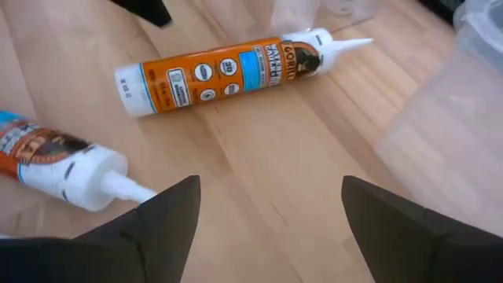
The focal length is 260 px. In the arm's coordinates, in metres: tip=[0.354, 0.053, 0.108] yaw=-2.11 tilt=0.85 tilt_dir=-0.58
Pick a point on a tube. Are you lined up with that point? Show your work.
Tube: pixel (165, 85)
Spot straight below the gripper: (254, 231)
Offset right in the image ≈ -0.083 m
Offset up in the image ≈ 0.118 m
Image right, in the arm's axes = (cos(yaw), sin(yaw)) = (cos(-2.11), sin(-2.11)) = (-0.513, -0.858)
Image up, in the arm's axes = (-sin(yaw), cos(yaw)) = (0.858, -0.513)
Move = offset right · image right + offset up · image up = -0.083 · (-0.513, -0.858) + 0.118 · (0.858, -0.513) = (0.144, 0.011) m
Target = tip + move = (0.354, 0.053) + (0.144, 0.011) = (0.498, 0.064) m
Length of the move = √(0.144² + 0.011²) = 0.144 m
Lined up (within 0.02 m)? 0.144 ≥ 0.02, so no
